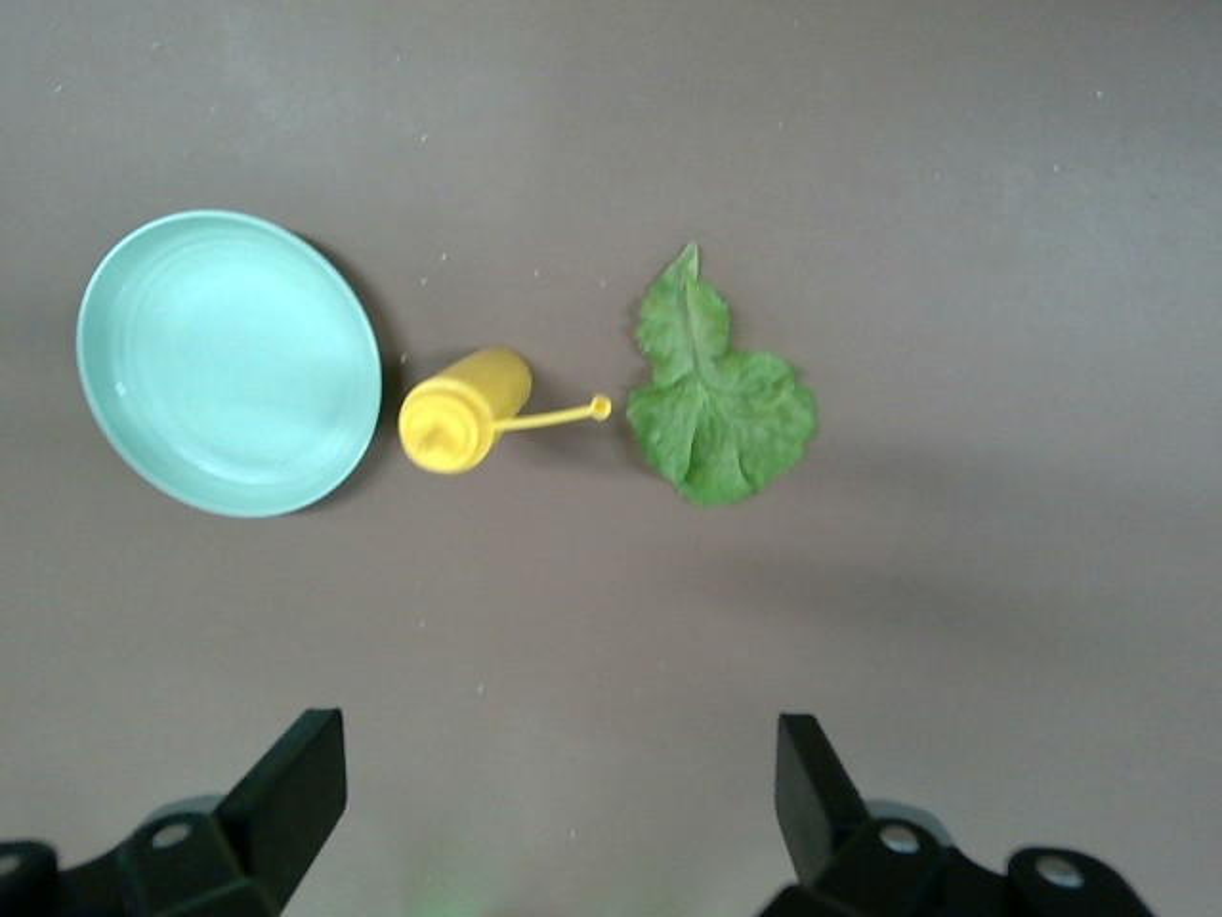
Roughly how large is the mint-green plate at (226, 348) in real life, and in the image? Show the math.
Actual size: about 19.8 cm
Opposite edges: (114, 248), (343, 478)
Size in pixels = sqrt((343 - 114)^2 + (478 - 248)^2) = 325 px
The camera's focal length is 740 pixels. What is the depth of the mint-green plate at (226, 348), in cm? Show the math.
Depth = focal length * actual size / size in pixels = 740 * 19.8 / 325 = 45.1 cm
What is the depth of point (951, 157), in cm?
44.9
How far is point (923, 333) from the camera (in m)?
0.479
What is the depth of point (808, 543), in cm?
52.1
